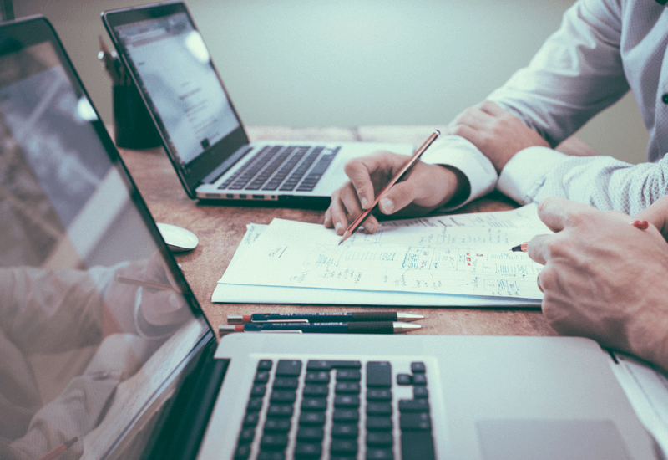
1. Check whether the distance from the camera to the pencil located at (390,185) is below 27 centimetres.
no
2. Is the paper with sketch nearer the camera than the laptop keyboard located at (282,169) is?
yes
3. If you measured straight from the black pen located at (321,328) to the pencil located at (390,185) with a ruler, what would you get, in cm? Tell me briefly.
About 17.0 centimetres apart.
4. Say the depth of the black pen located at (321,328). (Unit: cm) Tell me briefly.
That's 31.3 centimetres.
5. Let me know the depth of pixel (225,378). (Unit: cm) Tell me briefly.
Approximately 26.9 centimetres.
